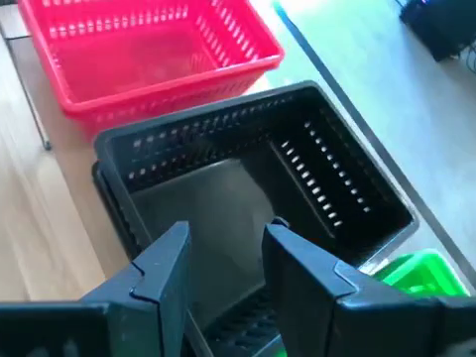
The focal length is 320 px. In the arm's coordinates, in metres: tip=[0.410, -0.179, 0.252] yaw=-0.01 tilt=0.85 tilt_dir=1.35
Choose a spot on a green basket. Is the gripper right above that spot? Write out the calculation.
Green basket: at (431, 269)
Where the gripper would land: (149, 307)
Gap right in the picture ≈ 0.138 m
Gap up in the picture ≈ 0.003 m
Picture right, in the arm's axes = (cos(yaw), sin(yaw)) = (cos(-0.01), sin(-0.01)) = (1.000, -0.010)
Picture up, in the arm's axes = (-sin(yaw), cos(yaw)) = (0.010, 1.000)
Move = gap right × picture right + gap up × picture up = 0.138 × (1.000, -0.010) + 0.003 × (0.010, 1.000) = (0.138, 0.002) m
New position = tip + move = (0.410, -0.179) + (0.138, 0.002) = (0.548, -0.177) m
Distance to move = √(0.138² + 0.002²) = 0.138 m
Lined up (within 0.02 m)? 0.138 ≥ 0.02, so no
